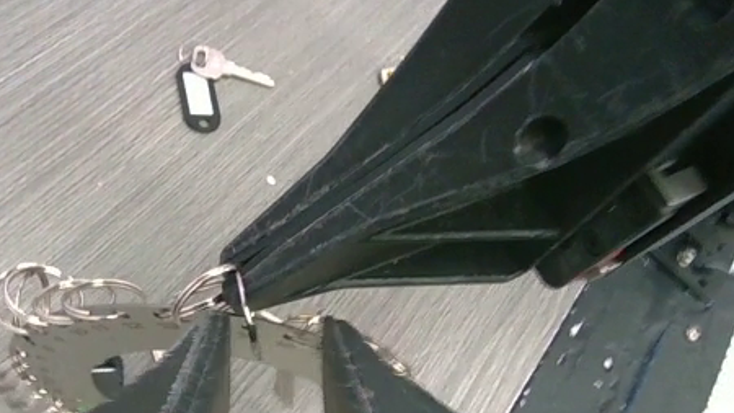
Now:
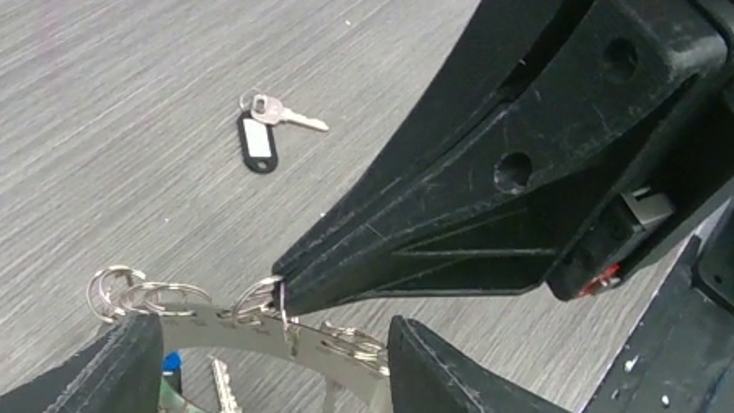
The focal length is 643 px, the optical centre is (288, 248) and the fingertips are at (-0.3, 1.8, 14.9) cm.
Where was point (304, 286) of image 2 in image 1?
[264, 277]
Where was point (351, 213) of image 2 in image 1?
[324, 187]
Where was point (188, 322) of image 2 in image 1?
[119, 326]
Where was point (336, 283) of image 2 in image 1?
[305, 273]
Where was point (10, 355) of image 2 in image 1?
out of view
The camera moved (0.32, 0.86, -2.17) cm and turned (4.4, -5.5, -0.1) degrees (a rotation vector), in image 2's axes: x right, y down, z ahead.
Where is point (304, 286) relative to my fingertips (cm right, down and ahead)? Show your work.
Same point in image 1: (264, 277)
Lens distortion: small
With the camera's turn undone = (264, 277) rotated by (-4.4, 5.5, 0.1) degrees = (326, 327)
Shift in y = 327 − 286 = 41 px
Pixels from centre = 327 − 248 = 79 px
Depth = (focal length × move down − pixels from centre × move ahead) / shift = (643 × 0.86 − 79 × (-2.17)) / 41 = (552.98 − (-171.43)) / 41 = 724.41 / 41 = 17.7 cm
Right of the camera = (x − centre x) × depth / focal length = (304 − 288) × 17.7 / 643 = 0.4 cm
Down from the camera = (y − centre y) × depth / focal length = (286 − 248) × 17.7 / 643 = 1.0 cm
From the fingertips = (right, down, depth) − fingertips = (0.4, 1.0, 17.7) − (-0.3, 1.8, 14.9) = (0.7, -0.8, 2.8) cm
Between the fingers? no
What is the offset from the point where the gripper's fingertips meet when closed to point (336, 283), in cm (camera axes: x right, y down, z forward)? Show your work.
Same point in image 1: (305, 273)
Lens distortion: small
With the camera's turn undone = (305, 273) rotated by (-4.4, 5.5, 0.1) degrees = (367, 323)
Shift in y = 323 − 283 = 40 px
Pixels from centre = 323 − 248 = 75 px
Depth = (focal length × move down − pixels from centre × move ahead) / shift = (643 × 0.86 − 75 × (-2.17)) / 40 = (552.98 − (-162.75)) / 40 = 715.73 / 40 = 17.9 cm
Right of the camera = (x − centre x) × depth / focal length = (336 − 288) × 17.9 / 643 = 1.3 cm
Down from the camera = (y − centre y) × depth / focal length = (283 − 248) × 17.9 / 643 = 1.0 cm
From the fingertips = (right, down, depth) − fingertips = (1.3, 1.0, 17.9) − (-0.3, 1.8, 14.9) = (1.6, -0.8, 3.0) cm
Between the fingers? no
